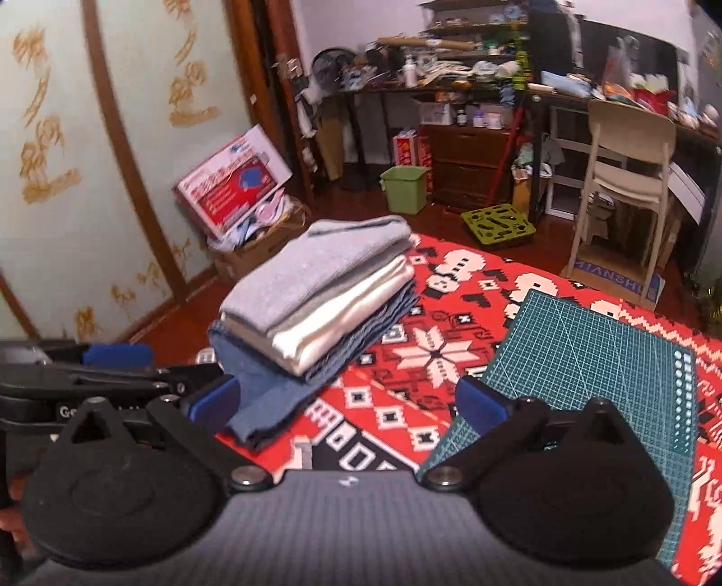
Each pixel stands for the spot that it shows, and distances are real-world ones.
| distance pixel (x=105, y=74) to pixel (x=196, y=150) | 608 mm. |
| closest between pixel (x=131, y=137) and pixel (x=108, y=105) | Pixel (x=108, y=105). |
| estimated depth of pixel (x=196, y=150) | 1347 mm. |
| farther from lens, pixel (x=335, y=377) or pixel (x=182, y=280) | Pixel (x=182, y=280). |
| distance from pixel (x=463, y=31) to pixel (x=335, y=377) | 2029 mm. |
